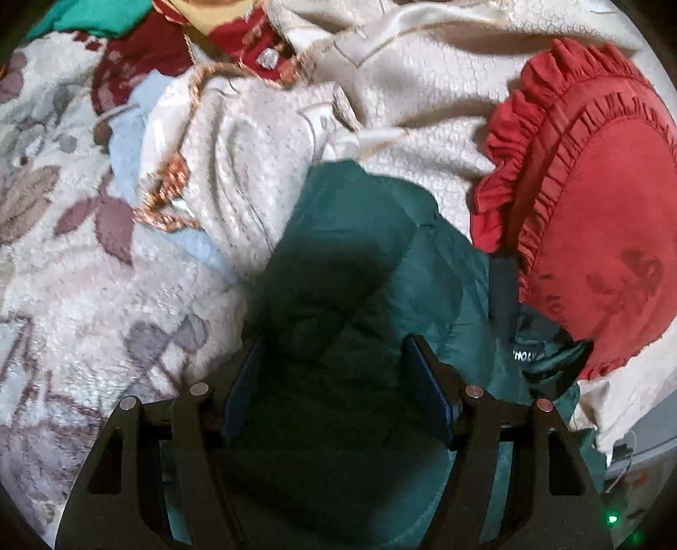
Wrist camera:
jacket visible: Yes.
